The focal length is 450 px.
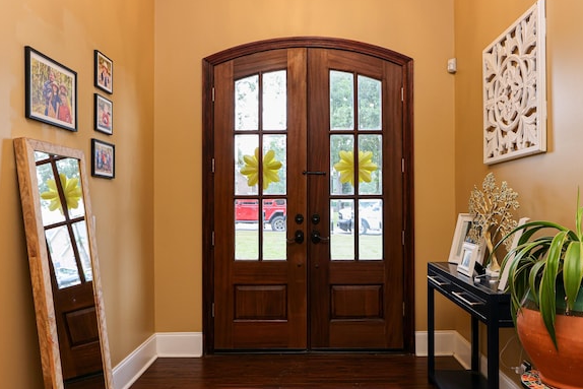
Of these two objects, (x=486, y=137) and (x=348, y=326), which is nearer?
(x=486, y=137)

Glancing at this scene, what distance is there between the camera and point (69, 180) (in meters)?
2.27

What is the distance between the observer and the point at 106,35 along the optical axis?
2.84 m

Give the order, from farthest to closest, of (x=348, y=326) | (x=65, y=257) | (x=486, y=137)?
(x=348, y=326) → (x=486, y=137) → (x=65, y=257)

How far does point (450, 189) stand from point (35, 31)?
301 cm

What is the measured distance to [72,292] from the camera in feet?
7.11

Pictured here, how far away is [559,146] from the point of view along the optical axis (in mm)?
2147

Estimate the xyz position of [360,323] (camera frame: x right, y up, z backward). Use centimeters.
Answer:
(56, -105, -365)

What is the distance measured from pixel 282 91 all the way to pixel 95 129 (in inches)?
61.2

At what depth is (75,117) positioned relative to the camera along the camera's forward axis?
2455 mm

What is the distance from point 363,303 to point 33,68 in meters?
2.78

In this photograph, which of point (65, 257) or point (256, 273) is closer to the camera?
point (65, 257)

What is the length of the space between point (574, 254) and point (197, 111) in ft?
9.68

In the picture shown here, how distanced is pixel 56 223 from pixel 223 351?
2028 millimetres

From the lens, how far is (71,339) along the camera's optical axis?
2110 mm

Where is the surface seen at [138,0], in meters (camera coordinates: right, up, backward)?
(-1.13, 1.44, -3.38)

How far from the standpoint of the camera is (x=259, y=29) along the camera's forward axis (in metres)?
3.70

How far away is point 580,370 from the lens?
58.7 inches

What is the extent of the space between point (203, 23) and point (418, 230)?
2.44 m

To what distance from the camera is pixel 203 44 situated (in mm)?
3717

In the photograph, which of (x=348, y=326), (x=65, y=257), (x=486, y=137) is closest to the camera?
(x=65, y=257)

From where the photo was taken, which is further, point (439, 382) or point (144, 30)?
point (144, 30)

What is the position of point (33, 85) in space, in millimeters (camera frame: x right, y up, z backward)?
(-1151, 485, -2045)
